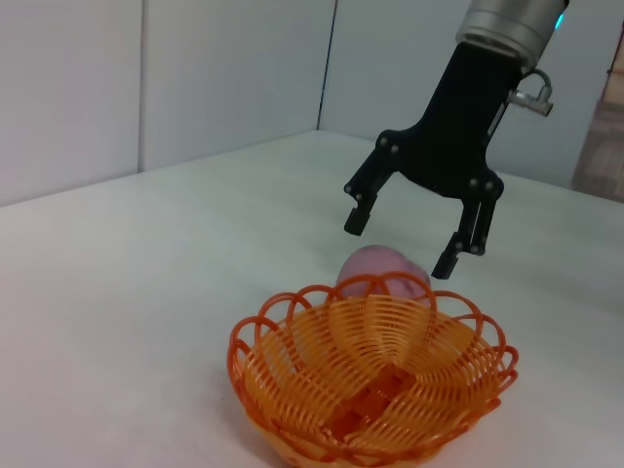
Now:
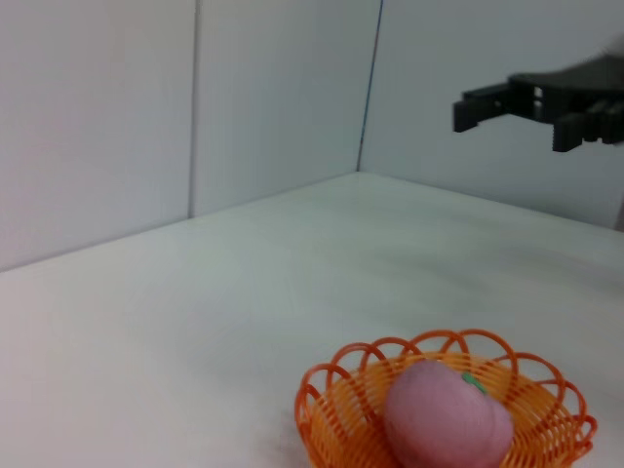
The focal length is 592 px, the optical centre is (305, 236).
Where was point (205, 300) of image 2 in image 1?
[148, 255]
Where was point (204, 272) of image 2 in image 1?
[148, 227]
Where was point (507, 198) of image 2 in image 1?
hidden
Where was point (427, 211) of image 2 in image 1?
hidden
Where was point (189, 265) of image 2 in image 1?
[133, 220]
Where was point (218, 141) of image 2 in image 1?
[166, 92]
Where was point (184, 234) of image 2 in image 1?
[130, 189]
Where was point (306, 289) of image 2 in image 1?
[255, 245]
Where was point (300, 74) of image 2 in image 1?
[254, 24]
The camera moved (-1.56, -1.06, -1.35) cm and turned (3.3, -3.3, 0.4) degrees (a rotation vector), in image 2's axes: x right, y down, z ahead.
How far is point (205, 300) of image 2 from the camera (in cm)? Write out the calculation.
Match in image 1: (148, 255)
Lens distortion: small
Without the rotation = (148, 255) rotated by (-3.3, 3.3, -0.4) degrees = (184, 290)
Parallax in x = 184 - 205 = -21 px
Pixels from centre = 184 - 305 = -121 px
Depth = (focal length * move right - pixels from centre * move ahead) / parallax = (592 * (-1.56) - (-121) * (-1.35)) / (-21) = (-923.52 - 163.35) / (-21) = -1086.87 / (-21) = 51.8 cm
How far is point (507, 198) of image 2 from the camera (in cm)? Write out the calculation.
Match in image 1: hidden, so can't triangulate
Estimated depth ≈ 93.2 cm
